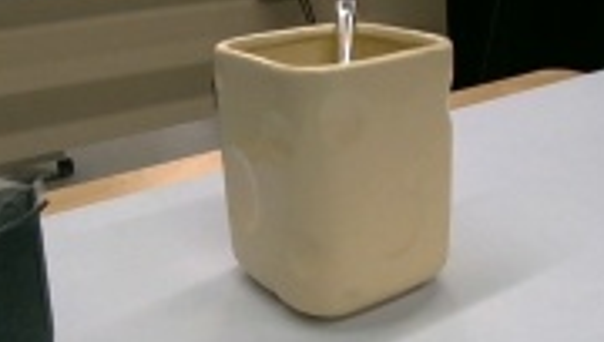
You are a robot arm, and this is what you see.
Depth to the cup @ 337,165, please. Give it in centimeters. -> Its depth is about 27.3 centimeters.
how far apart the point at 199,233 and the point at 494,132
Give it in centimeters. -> Around 25.0 centimeters, point to point.
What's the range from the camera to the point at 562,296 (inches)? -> That's 12.3 inches.
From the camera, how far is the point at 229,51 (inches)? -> I'd say 11.6 inches.
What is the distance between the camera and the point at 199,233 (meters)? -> That's 0.394 meters.
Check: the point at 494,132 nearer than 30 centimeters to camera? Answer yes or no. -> No.
